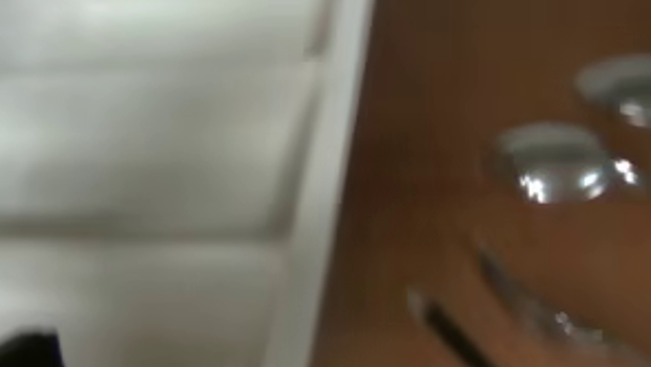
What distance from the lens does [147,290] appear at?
375mm

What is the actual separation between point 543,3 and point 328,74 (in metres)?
0.142

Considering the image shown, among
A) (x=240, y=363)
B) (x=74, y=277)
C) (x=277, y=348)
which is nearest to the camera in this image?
(x=277, y=348)

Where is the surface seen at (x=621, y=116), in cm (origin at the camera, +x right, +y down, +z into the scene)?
(15.3, -3.4, 35.6)

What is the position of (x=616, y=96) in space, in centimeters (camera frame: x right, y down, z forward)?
(15.3, -4.5, 36.1)

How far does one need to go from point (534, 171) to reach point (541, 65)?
67 millimetres

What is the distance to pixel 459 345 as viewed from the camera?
1.078 feet

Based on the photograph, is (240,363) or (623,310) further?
(240,363)

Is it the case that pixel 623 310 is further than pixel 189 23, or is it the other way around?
pixel 189 23

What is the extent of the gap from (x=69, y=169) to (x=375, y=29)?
7.80 inches

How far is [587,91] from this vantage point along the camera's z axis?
0.368 meters

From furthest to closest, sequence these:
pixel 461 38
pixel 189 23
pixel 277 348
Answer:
pixel 189 23, pixel 461 38, pixel 277 348

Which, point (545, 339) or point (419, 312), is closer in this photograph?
point (545, 339)

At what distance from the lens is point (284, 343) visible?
300 millimetres

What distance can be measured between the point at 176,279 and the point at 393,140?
0.131 m

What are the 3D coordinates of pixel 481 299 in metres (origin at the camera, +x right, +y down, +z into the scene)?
(0.073, 0.053, 0.335)

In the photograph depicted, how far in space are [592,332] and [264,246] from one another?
14.9cm

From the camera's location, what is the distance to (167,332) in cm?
37.2

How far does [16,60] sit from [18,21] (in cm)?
2.9

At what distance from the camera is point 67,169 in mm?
441

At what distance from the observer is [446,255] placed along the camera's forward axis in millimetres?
350

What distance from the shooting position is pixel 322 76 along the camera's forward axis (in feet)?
1.184

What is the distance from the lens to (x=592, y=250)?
330 mm
